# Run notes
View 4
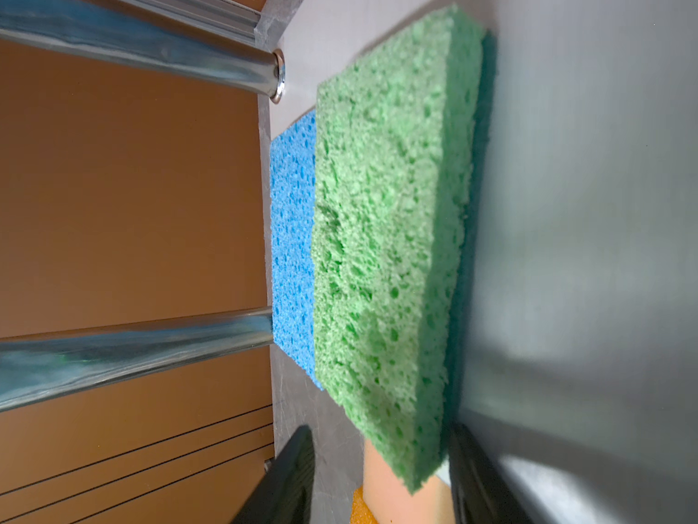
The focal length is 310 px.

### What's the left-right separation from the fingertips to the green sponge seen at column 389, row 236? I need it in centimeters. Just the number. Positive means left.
-0.4

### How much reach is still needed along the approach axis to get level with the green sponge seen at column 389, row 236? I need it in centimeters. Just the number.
2.1

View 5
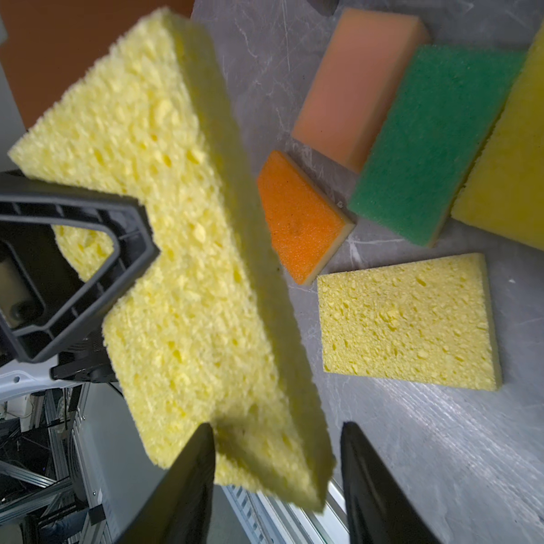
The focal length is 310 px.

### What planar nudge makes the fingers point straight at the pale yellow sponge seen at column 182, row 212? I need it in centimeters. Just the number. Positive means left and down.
[2.3, -6.3]

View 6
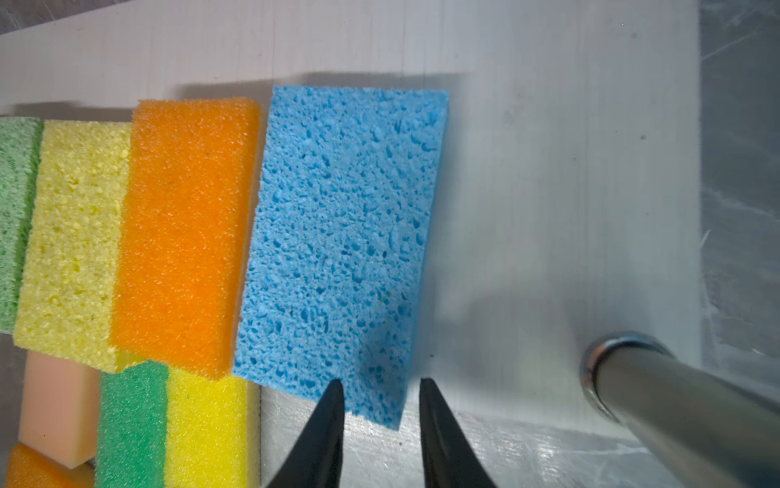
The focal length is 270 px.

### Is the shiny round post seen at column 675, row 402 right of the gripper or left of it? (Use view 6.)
right

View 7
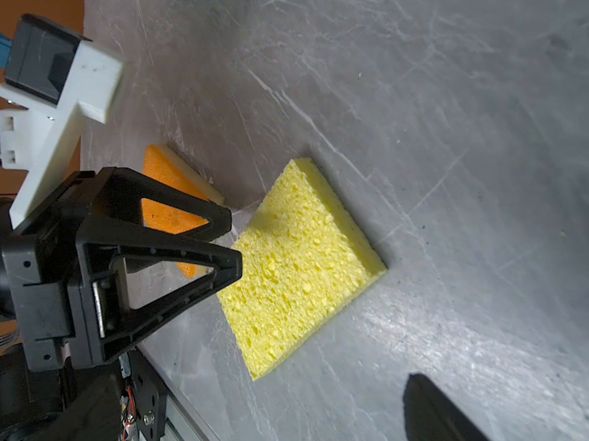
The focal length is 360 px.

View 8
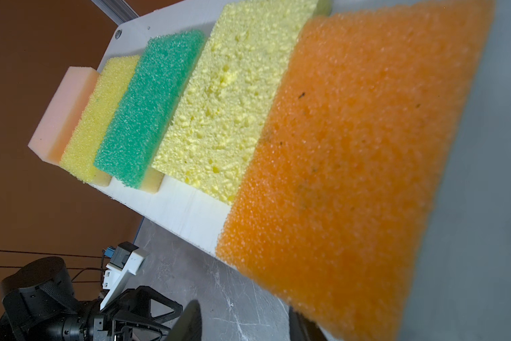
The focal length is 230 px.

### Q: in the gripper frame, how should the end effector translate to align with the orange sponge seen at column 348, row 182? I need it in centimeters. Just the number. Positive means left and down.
[-3.7, -5.2]

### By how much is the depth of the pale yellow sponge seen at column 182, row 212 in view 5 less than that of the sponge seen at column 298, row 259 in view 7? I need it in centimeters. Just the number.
12.9

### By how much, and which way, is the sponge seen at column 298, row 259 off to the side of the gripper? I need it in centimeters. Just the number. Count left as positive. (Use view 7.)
-2.4

